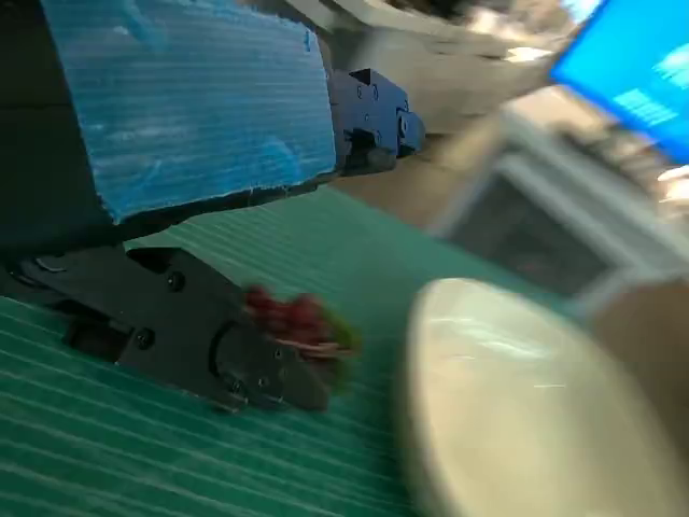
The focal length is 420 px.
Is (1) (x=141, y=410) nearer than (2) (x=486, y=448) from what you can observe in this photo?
Yes

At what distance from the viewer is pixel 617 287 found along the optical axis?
1.370 metres

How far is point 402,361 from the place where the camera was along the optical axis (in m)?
0.299

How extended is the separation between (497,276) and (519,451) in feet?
0.774

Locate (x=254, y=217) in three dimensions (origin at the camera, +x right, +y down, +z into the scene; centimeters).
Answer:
(-8.0, -4.0, 38.2)

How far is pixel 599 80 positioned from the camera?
3.638 ft

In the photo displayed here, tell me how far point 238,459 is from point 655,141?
1.352m

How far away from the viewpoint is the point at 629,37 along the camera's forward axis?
3.414ft

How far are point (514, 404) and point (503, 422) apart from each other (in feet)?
0.094

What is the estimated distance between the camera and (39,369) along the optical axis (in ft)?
0.695

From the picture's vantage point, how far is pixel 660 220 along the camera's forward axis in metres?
1.123

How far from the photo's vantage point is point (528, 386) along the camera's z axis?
38.8 centimetres

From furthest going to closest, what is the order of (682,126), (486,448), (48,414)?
(682,126) → (486,448) → (48,414)

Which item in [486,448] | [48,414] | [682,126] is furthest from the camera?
[682,126]

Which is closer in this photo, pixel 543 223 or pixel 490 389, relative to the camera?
pixel 490 389

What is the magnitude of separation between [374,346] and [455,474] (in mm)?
106

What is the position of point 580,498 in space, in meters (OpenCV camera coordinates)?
(0.182, 0.182, 0.321)

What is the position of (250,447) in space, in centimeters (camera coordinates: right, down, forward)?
(-5.2, 10.4, 23.5)

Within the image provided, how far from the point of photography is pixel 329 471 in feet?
0.809

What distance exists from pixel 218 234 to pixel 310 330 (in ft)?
0.458

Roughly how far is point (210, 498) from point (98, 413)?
0.232 ft

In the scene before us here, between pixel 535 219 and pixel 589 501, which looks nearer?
pixel 589 501

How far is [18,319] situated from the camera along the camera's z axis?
0.224 m
